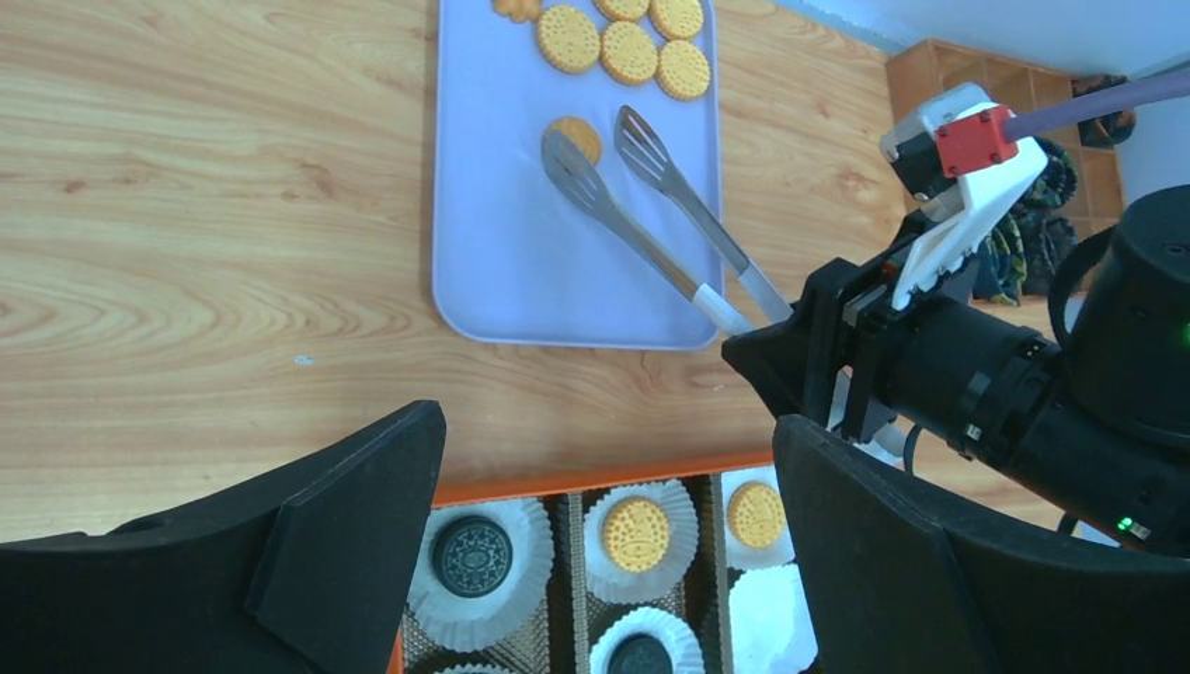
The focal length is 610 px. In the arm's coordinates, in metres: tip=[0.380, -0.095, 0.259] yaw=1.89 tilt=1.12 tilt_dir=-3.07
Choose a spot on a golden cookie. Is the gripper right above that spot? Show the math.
Golden cookie: at (633, 523)
Spot straight below the gripper: (420, 438)
Offset right in the picture: about 0.141 m
Offset up in the picture: about -0.051 m
Picture right, in the arm's axes = (cos(yaw), sin(yaw)) = (cos(1.89), sin(1.89)) = (-0.314, 0.949)
Picture up, in the arm's axes = (-sin(yaw), cos(yaw)) = (-0.949, -0.314)
Move = offset right * picture right + offset up * picture up = 0.141 * (-0.314, 0.949) + (-0.051) * (-0.949, -0.314) = (0.004, 0.150) m
New position = tip + move = (0.380, -0.095) + (0.004, 0.150) = (0.384, 0.055) m
Distance to move = sqrt(0.004^2 + 0.150^2) = 0.150 m
Lined up (within 0.02 m)? 0.150 >= 0.02, so no
